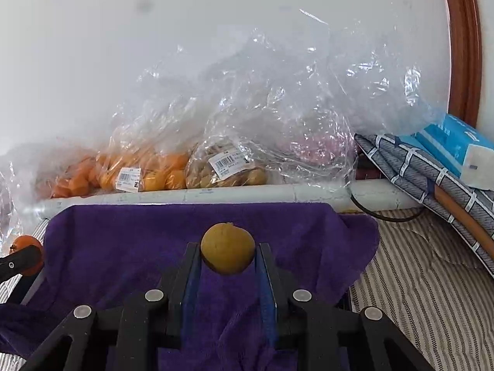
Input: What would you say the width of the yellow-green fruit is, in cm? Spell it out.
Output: three centimetres
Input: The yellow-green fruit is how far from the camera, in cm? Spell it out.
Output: eleven centimetres
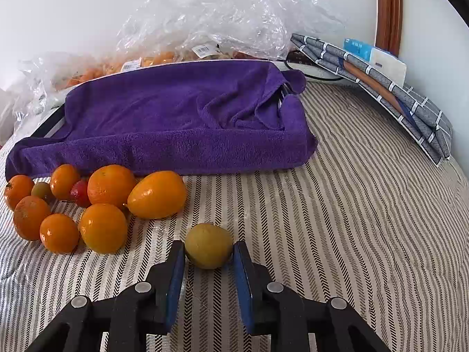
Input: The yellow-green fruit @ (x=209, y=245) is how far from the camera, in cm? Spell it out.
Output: eleven centimetres
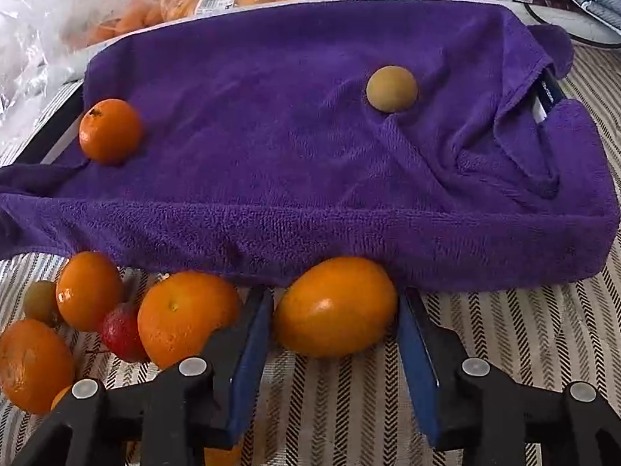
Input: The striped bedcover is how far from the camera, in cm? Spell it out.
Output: ten centimetres
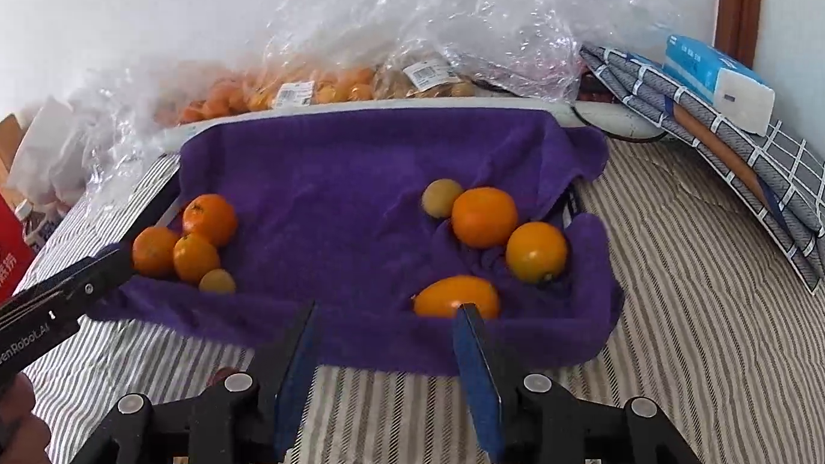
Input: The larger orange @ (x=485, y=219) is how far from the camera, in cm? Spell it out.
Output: twenty-one centimetres
